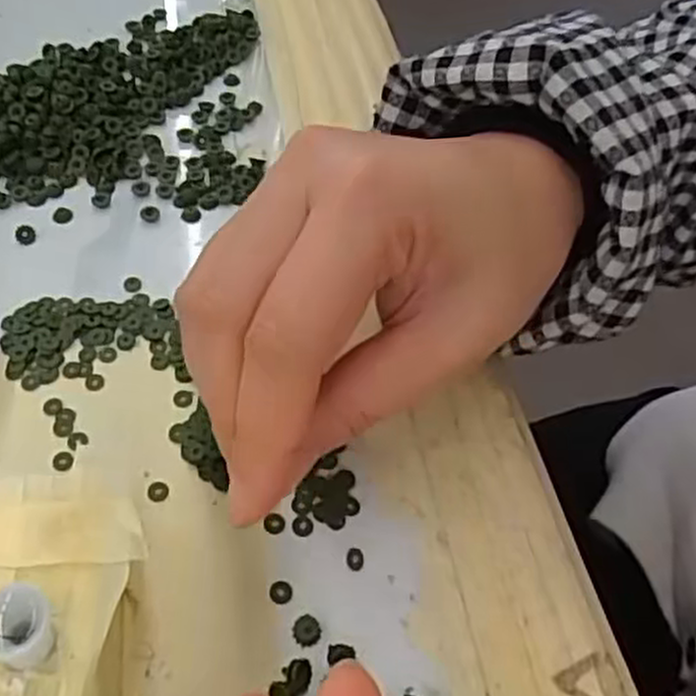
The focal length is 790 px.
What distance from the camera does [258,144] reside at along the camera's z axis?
1.040 feet

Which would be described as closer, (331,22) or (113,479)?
(113,479)

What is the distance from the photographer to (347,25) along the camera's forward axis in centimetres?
36.4

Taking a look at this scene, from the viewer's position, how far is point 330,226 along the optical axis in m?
0.173

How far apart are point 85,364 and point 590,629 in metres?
0.164

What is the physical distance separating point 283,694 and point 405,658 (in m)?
0.033

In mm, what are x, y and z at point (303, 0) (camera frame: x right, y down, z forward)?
(-22, -170, 373)

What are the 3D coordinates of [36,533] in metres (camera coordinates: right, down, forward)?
(-0.073, 0.043, 0.184)

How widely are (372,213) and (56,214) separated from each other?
6.36 inches

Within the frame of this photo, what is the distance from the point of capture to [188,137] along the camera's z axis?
0.315 m

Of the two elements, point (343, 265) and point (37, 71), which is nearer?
point (343, 265)

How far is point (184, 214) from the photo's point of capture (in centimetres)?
29.2

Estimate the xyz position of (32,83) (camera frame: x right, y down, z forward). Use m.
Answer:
(-0.129, -0.108, 0.305)

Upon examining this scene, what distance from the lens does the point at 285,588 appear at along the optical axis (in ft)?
0.711

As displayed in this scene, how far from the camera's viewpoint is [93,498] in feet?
0.623

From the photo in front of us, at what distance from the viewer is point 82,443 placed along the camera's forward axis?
0.767 feet

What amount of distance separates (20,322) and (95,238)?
4.5 cm

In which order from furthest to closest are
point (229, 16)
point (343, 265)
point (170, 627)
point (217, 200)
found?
point (229, 16) > point (217, 200) > point (170, 627) > point (343, 265)

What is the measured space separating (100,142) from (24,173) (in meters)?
0.032

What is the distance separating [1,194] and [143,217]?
5.5 centimetres

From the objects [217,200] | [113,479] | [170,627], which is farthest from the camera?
[217,200]

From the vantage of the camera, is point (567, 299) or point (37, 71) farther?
point (37, 71)

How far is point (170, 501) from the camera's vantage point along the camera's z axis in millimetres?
227
